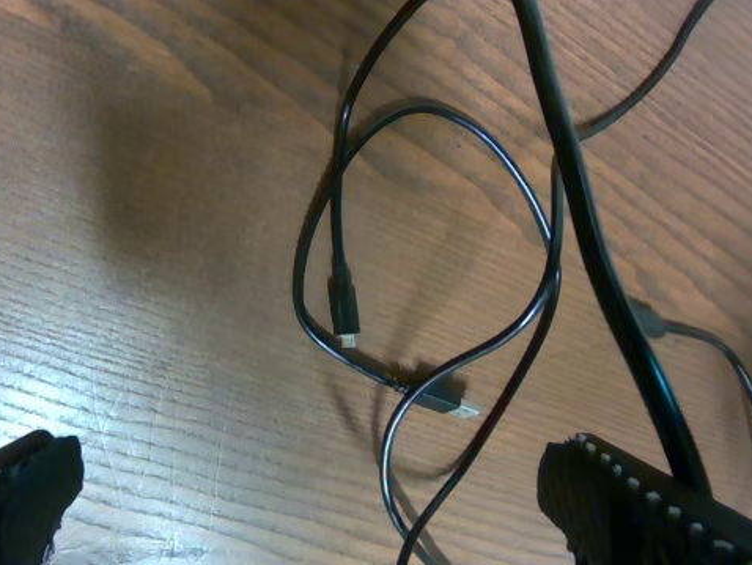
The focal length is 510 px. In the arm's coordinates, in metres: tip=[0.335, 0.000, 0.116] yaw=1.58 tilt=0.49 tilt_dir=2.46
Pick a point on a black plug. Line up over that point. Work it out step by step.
Black plug: at (339, 284)
Going straight down, the gripper lands at: (213, 338)
Gap right in the image ≈ 0.054 m
Gap up in the image ≈ 0.023 m
Image right, in the arm's axes = (cos(yaw), sin(yaw)) = (cos(1.58), sin(1.58)) = (-0.009, 1.000)
Image up, in the arm's axes = (-sin(yaw), cos(yaw)) = (-1.000, -0.009)
Move = gap right × image right + gap up × image up = 0.054 × (-0.009, 1.000) + 0.023 × (-1.000, -0.009) = (-0.023, 0.054) m
Target = tip + move = (0.335, 0.000) + (-0.023, 0.054) = (0.312, 0.054) m
Distance to move = √((-0.023)² + 0.054²) = 0.059 m
Lined up before moving (within 0.02 m)? 0.059 ≥ 0.02, so no
